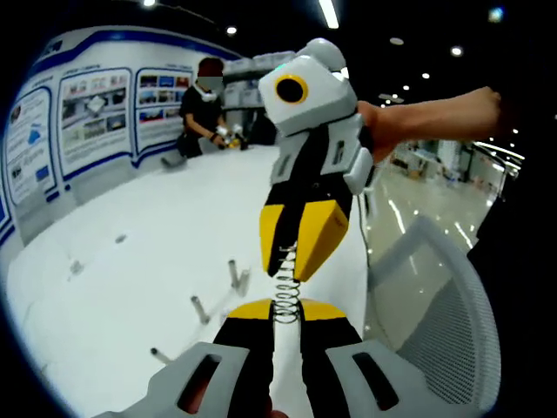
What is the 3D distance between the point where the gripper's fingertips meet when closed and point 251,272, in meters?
0.234

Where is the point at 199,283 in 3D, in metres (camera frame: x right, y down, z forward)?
(-0.148, 0.127, 0.295)

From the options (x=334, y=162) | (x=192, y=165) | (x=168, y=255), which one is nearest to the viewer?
(x=334, y=162)

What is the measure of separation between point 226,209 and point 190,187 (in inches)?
11.15

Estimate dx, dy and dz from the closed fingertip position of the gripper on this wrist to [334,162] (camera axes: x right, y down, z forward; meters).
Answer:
(0.033, -0.093, 0.004)

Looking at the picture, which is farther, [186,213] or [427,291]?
[186,213]

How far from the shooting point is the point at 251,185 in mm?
749

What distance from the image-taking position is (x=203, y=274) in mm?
315

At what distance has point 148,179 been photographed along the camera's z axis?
2.647 feet

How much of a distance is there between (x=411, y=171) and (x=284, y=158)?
17.753ft

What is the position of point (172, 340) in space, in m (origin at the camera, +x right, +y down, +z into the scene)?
(-0.158, 0.185, 0.186)

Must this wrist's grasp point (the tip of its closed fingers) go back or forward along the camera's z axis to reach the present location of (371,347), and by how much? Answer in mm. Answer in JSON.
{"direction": "back", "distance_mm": 67}

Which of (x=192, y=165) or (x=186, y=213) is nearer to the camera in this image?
(x=186, y=213)

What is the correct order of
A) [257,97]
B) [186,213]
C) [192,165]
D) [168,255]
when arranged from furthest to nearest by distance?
1. [257,97]
2. [192,165]
3. [186,213]
4. [168,255]

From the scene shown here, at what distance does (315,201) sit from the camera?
10.9cm

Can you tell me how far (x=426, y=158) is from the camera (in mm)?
3848

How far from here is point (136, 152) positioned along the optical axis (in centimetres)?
160.5

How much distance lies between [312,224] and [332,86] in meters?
0.105

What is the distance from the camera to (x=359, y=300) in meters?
0.278

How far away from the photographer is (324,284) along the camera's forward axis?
316mm

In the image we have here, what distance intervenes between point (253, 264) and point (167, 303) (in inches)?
7.29

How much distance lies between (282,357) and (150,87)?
2628 mm

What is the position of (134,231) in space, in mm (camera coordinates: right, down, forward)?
(-420, 51, 404)

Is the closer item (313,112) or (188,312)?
(313,112)

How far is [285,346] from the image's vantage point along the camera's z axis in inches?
8.18

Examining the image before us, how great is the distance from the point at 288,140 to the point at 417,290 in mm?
296

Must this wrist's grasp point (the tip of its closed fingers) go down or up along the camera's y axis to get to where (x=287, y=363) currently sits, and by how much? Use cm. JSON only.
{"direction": "down", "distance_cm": 13.8}
